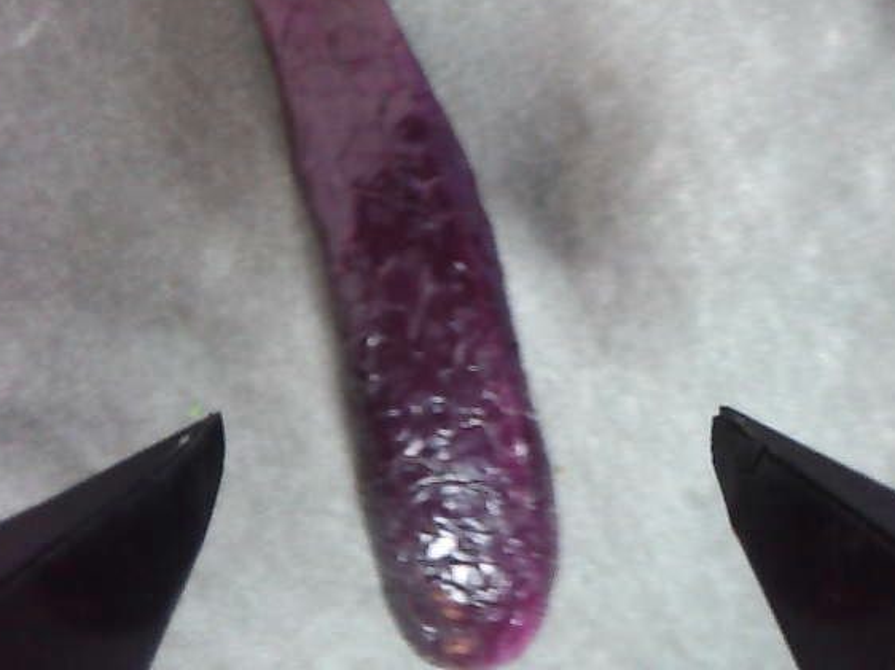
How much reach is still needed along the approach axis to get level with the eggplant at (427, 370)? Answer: About 1.2 centimetres.
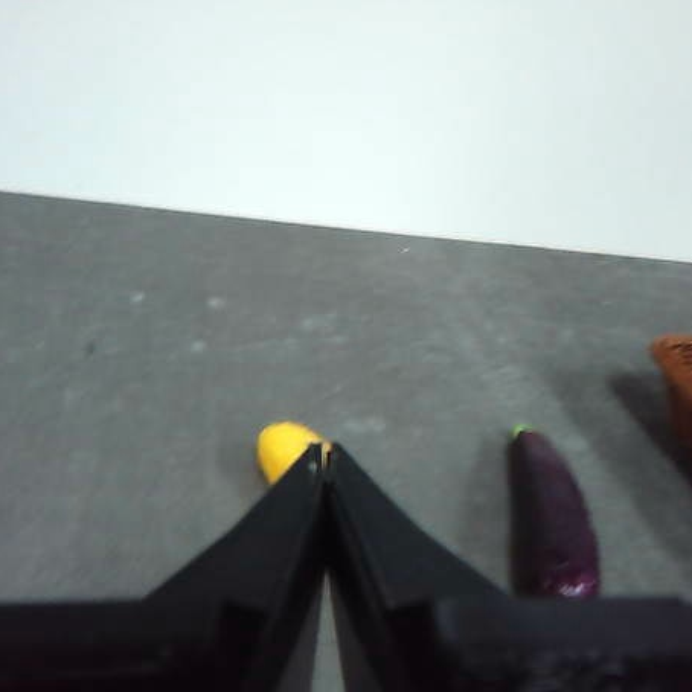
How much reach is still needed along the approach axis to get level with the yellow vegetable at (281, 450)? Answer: About 23.7 centimetres.
